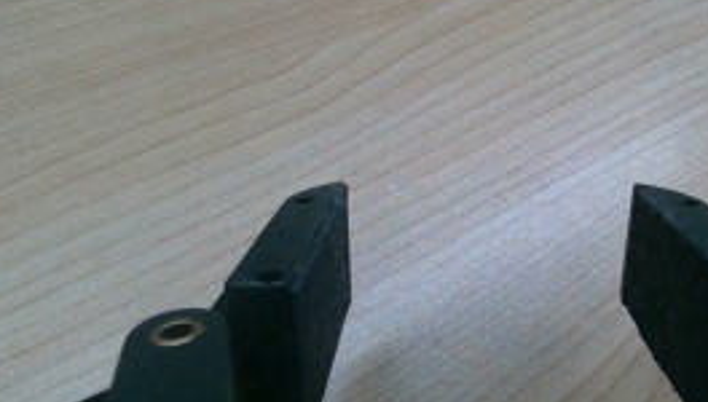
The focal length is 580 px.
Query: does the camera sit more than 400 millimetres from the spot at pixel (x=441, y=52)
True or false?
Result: false
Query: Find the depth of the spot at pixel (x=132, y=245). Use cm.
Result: 14.3 centimetres
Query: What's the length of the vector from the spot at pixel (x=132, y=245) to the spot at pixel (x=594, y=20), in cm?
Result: 14.6 centimetres
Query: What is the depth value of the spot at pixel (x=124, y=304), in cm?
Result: 13.4 centimetres
